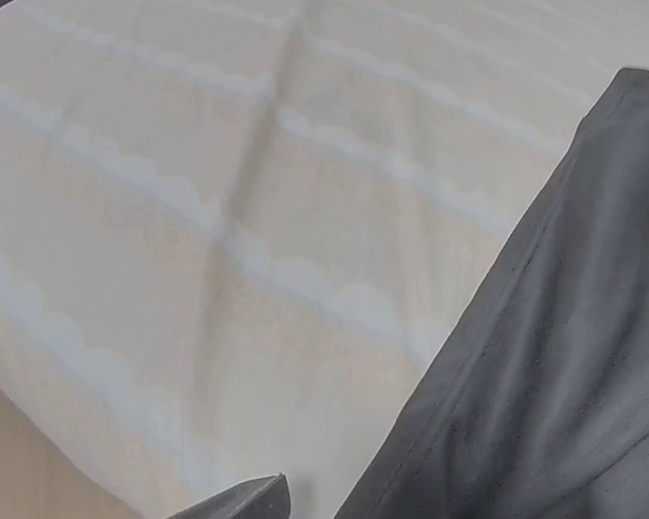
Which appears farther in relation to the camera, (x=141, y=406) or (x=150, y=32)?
(x=150, y=32)

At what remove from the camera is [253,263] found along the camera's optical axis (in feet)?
0.54

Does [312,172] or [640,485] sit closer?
[640,485]

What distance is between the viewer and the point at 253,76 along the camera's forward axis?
9.30 inches

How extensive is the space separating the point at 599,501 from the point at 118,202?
0.23 m

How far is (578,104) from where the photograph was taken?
0.23 meters

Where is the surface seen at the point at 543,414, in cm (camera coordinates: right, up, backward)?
(7.2, -5.4, -11.6)

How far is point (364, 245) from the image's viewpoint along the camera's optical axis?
16.8 centimetres

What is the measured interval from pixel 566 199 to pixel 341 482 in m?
0.16

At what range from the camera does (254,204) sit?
182 millimetres

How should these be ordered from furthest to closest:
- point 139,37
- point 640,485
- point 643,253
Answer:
point 139,37 > point 643,253 > point 640,485

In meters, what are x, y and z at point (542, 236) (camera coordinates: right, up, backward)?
(0.096, 0.012, -0.160)

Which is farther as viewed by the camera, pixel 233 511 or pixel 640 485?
pixel 640 485

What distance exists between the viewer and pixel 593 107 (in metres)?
0.23

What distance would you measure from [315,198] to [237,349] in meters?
0.07

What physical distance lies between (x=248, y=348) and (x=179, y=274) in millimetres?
43

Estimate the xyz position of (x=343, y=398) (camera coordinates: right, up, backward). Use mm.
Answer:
(5, -47, -135)

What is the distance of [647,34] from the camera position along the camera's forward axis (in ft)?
1.10

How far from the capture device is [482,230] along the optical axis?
0.17 meters

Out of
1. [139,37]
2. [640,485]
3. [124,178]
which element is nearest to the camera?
[640,485]

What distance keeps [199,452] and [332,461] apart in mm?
45

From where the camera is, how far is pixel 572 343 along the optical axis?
0.13m

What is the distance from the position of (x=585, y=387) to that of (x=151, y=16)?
0.37m
